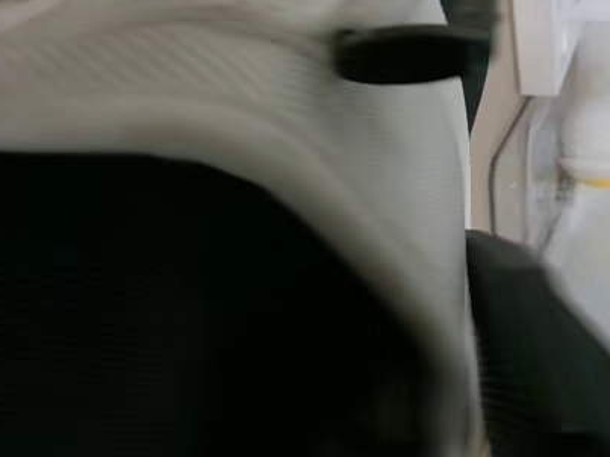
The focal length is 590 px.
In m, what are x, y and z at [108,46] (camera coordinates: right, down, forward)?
(-0.023, -0.022, 0.071)

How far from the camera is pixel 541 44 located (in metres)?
0.30

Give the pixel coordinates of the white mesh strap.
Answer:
(264, 26)

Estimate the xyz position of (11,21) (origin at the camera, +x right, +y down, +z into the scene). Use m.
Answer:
(-0.040, -0.029, 0.084)

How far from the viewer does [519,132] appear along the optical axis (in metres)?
0.33

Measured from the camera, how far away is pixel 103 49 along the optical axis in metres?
0.07

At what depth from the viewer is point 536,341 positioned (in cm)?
6.5

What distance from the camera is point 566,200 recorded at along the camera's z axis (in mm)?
444

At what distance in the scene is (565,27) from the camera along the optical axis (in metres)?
0.31

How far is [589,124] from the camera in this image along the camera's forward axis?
37.8 centimetres

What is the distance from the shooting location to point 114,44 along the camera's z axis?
0.07 m

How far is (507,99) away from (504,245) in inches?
9.92
